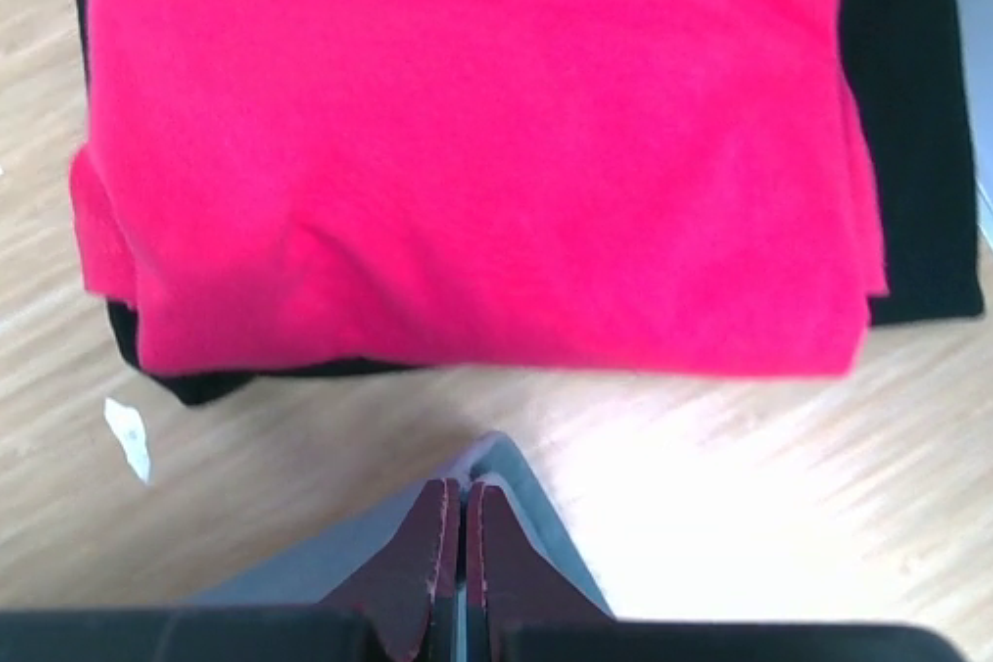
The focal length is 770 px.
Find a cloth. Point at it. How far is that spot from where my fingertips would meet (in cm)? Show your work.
Where the fingertips would meet: at (464, 507), depth ~ 14.9 cm
Cloth: at (578, 155), depth ~ 21.1 cm
Forward = object depth - fingertip depth = 21.1 - 14.9 = 6.2 cm
Right of the fingertips ~ 3.0 cm
Down from the fingertips ~ -8.9 cm
Straight-line distance = sqrt(forward**2 + right**2 + down**2) = sqrt(6.2**2 + 3.0**2 + (-8.9)**2) = 11.3 cm
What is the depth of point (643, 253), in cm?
20.7
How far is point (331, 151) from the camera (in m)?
0.189
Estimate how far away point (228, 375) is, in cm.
24.7
